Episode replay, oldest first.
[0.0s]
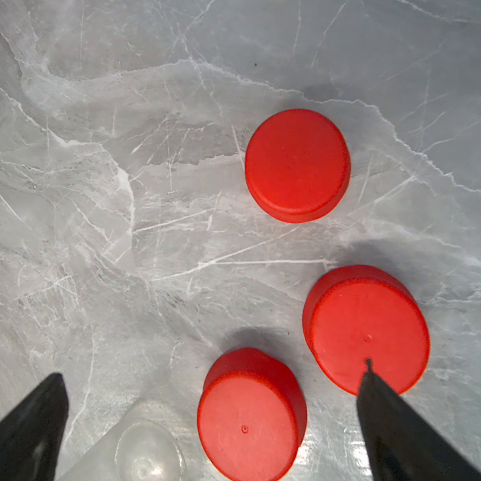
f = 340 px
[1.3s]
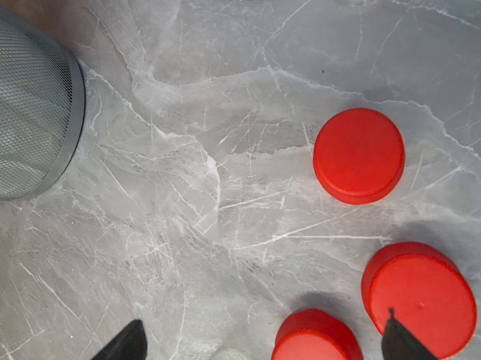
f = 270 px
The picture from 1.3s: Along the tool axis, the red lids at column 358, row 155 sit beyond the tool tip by 0.13 meters.
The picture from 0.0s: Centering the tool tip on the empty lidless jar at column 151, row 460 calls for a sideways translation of 0.05 meters to the left.
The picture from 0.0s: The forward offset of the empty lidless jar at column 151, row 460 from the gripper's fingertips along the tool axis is 0.08 meters.
